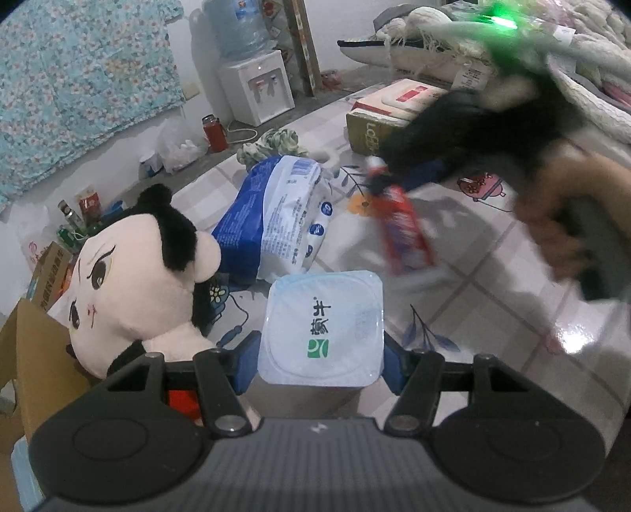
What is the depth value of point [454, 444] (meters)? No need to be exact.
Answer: 0.05 m
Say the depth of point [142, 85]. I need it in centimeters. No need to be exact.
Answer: 101 cm
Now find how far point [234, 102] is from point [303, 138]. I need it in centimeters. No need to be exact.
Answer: 122 cm
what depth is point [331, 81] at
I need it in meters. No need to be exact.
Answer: 1.46 m
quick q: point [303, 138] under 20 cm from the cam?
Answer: no
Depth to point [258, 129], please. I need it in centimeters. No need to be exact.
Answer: 129 cm
